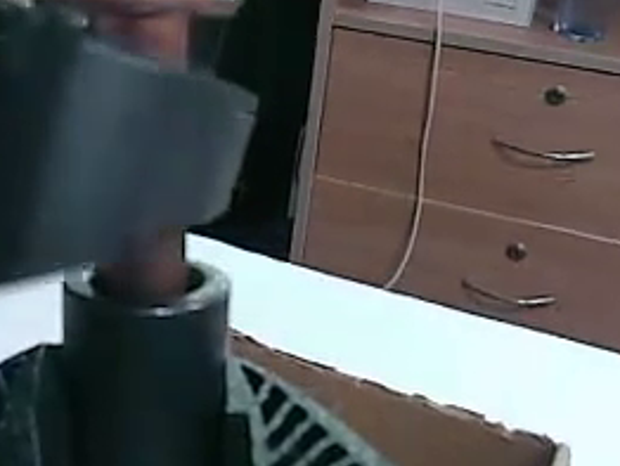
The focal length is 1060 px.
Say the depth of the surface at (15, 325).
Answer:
46.4 centimeters
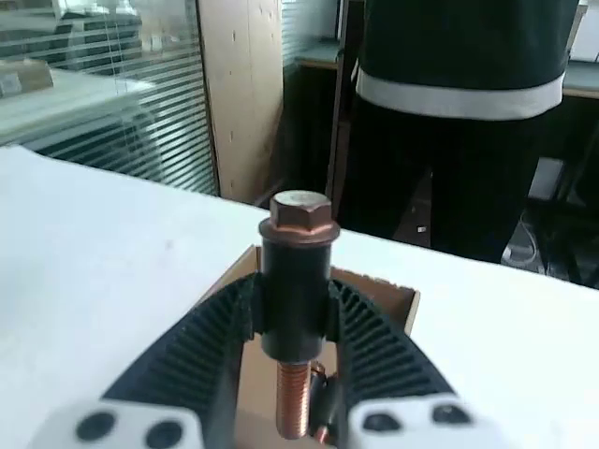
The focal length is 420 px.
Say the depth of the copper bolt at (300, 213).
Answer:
11.5 centimeters
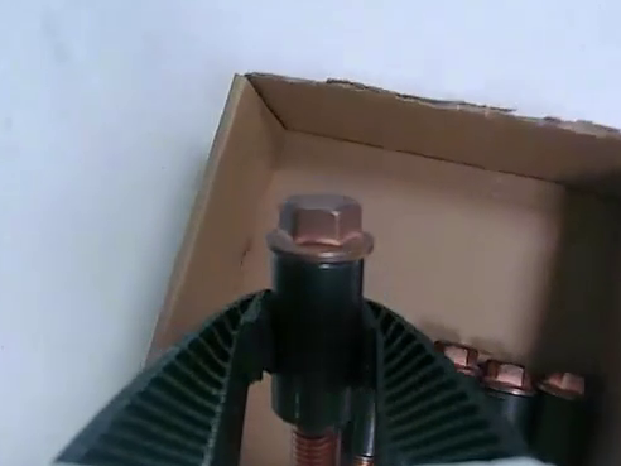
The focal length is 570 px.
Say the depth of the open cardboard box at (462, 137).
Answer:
20.1 centimeters
